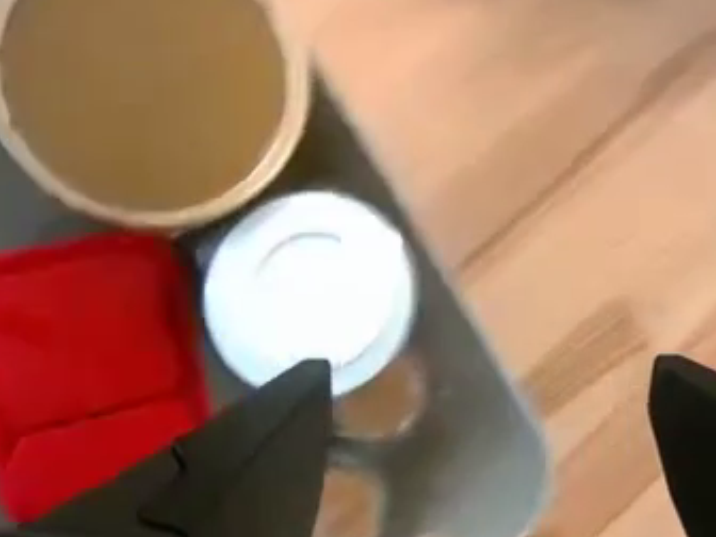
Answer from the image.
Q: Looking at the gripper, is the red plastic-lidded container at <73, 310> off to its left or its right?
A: Compared with the jaws, the red plastic-lidded container is off to the left.
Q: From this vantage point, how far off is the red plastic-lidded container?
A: Measured from the camera, the red plastic-lidded container is 15.6 centimeters away.
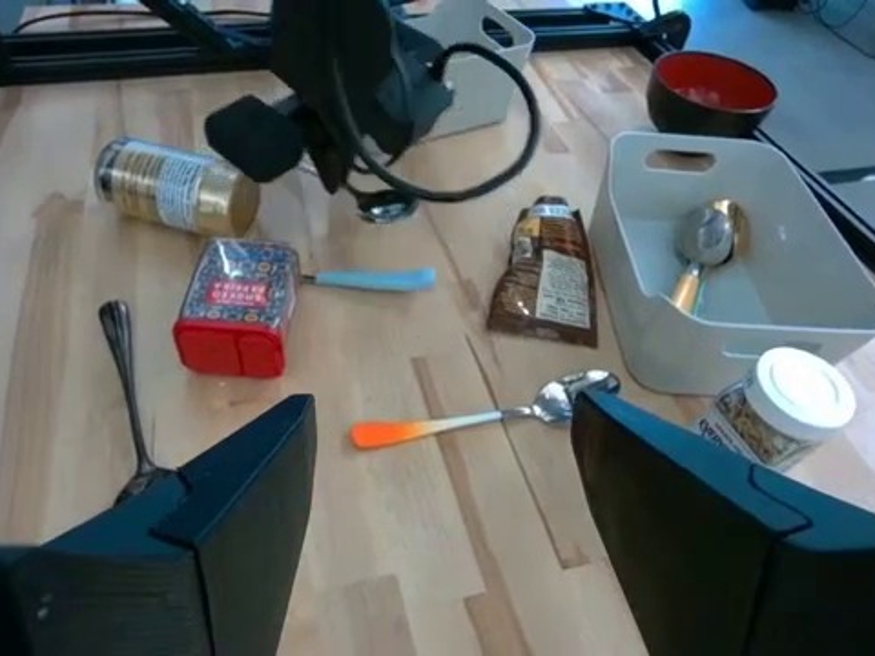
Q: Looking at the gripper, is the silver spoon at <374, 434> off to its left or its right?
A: Compared with the jaws, the silver spoon at <374, 434> is off to the left.
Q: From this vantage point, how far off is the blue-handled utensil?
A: Measured from the camera, the blue-handled utensil is 43.2 centimeters away.
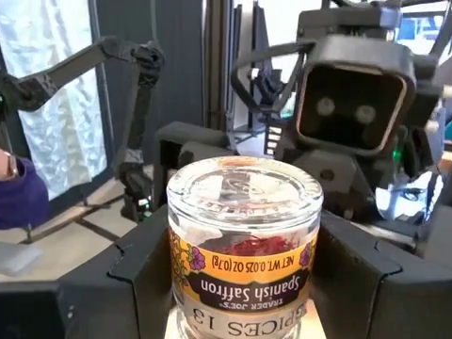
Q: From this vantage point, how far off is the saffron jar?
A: Measured from the camera, the saffron jar is 7.1 centimeters away.
